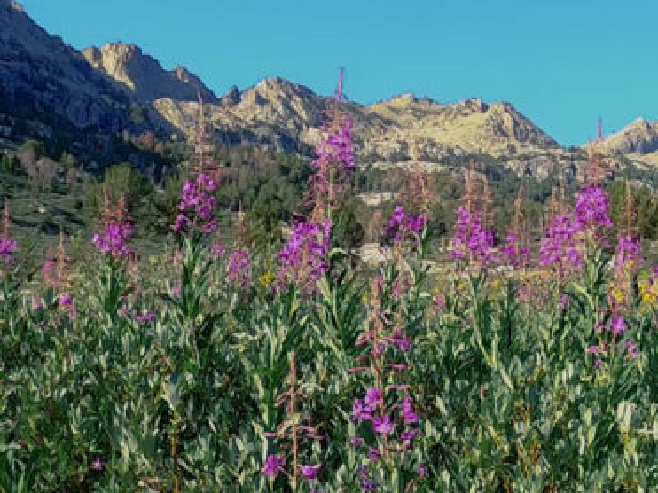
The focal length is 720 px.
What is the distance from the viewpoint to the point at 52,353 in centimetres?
516

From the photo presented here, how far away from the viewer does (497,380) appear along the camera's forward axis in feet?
15.5

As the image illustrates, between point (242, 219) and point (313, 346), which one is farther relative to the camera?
point (242, 219)

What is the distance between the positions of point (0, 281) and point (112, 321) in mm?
2107

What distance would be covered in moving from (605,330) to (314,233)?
111 inches

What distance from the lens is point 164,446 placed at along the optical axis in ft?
14.1

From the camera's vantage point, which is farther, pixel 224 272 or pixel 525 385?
pixel 224 272

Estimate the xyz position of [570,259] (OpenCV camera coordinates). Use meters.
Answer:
(2.66, 0.15, 7.72)

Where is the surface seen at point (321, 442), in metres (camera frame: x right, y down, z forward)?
(-0.04, 1.30, 4.76)

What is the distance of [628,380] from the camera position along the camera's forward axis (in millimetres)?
5317

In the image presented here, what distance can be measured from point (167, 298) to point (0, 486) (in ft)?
6.48

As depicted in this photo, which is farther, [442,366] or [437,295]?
[437,295]

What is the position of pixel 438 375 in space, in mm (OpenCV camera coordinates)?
(870, 1012, 5578)

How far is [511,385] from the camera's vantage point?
460 cm

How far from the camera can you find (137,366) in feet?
15.6

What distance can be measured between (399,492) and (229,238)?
911cm

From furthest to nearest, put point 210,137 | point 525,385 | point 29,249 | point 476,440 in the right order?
point 29,249, point 210,137, point 525,385, point 476,440

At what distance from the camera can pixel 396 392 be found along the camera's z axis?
4412 millimetres

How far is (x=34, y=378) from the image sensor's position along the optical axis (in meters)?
4.97

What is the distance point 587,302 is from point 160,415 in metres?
3.87

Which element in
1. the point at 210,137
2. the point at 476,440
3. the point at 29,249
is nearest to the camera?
the point at 476,440

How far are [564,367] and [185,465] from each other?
278 cm

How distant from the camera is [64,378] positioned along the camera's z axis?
4.97 meters
